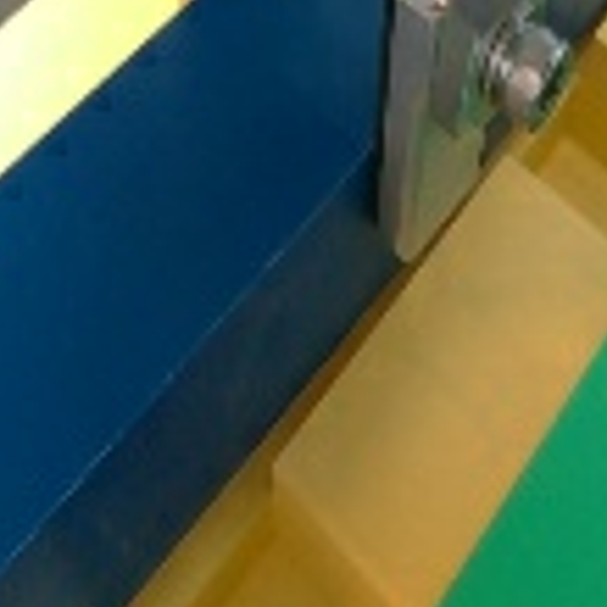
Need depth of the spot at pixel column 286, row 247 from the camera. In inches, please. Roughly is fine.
Approximately 5in.

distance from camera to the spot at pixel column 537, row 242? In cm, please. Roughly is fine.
17cm or so.

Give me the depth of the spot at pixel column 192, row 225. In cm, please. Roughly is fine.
Maybe 14cm.

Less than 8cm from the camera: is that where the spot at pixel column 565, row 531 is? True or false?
False

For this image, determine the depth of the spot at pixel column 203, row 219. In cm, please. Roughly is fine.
Roughly 14cm from the viewpoint.

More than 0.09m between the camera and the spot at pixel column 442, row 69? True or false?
True

